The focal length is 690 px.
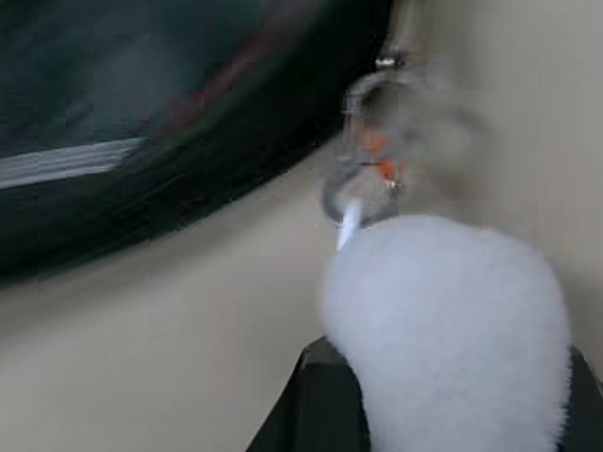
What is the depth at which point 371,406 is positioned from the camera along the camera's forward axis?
0.223ft

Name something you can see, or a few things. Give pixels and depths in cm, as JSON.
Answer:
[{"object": "small metal clasp", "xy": [382, 170], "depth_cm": 9.7}]

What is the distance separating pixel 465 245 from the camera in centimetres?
7.5

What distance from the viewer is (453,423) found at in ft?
0.206

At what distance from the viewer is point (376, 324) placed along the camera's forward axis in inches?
2.84

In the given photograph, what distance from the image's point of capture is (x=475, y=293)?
70 mm

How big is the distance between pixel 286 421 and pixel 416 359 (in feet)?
0.049

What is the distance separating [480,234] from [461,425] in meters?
0.024

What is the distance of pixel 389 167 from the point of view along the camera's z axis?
97 millimetres

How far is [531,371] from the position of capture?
0.065m

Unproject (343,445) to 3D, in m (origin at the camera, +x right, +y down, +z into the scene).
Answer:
(0.004, 0.021, 0.062)

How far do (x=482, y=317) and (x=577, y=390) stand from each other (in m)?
0.013

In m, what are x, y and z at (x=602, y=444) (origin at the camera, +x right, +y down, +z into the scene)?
(0.028, 0.020, 0.061)

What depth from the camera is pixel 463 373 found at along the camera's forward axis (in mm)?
65
